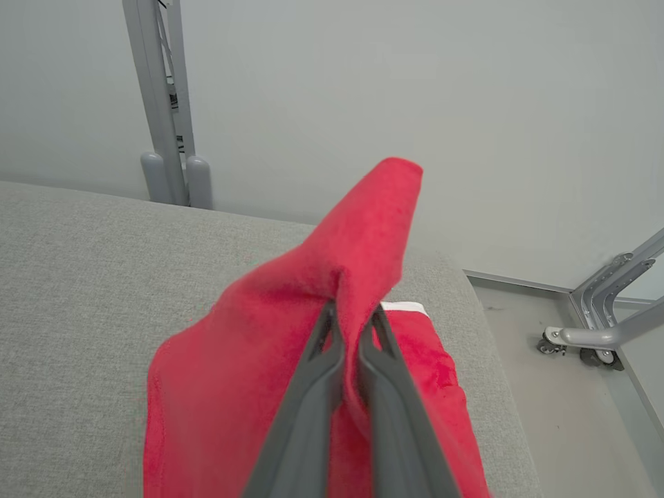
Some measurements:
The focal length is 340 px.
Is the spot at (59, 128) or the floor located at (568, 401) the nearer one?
The spot at (59, 128) is closer to the camera.

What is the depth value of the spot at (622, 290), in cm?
Looks like 83.8 cm.

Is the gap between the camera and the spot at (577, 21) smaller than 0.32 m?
no

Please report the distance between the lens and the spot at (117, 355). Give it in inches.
Depth: 9.9 in.

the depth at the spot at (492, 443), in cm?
It's about 28.0 cm away.

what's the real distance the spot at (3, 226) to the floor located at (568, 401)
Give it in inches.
Straight line: 40.0 in.

